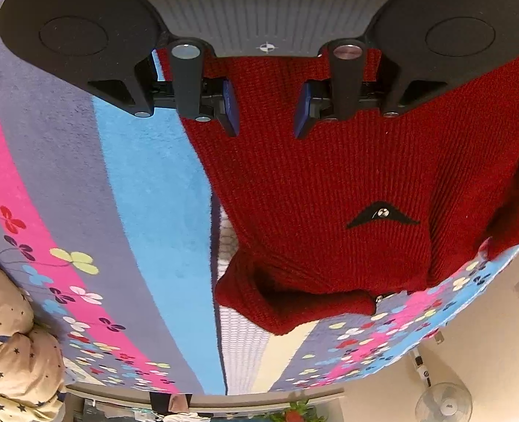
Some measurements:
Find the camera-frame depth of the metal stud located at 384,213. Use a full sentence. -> The metal stud located at 384,213 lies at roughly 10.1 in from the camera.
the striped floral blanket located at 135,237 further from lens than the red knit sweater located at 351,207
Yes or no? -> Yes.
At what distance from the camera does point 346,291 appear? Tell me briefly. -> In camera coordinates, point 346,291 has a depth of 12.5 in.
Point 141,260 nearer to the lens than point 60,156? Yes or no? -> No.
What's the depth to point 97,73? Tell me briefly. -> The z-distance from the camera to point 97,73 is 2.3 in.
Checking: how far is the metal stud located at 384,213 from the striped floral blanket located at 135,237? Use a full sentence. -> In the real scene, the metal stud located at 384,213 and the striped floral blanket located at 135,237 are separated by 10.8 in, point to point.
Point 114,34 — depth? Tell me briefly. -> Point 114,34 appears at a camera distance of 1.8 in.
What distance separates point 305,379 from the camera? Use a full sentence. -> By my estimate, point 305,379 is 39.7 in from the camera.
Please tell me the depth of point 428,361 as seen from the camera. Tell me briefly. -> The camera is separated from point 428,361 by 61.2 in.
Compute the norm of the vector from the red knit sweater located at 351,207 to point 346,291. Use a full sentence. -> A string stretched from the red knit sweater located at 351,207 to point 346,291 would measure 4.8 in.
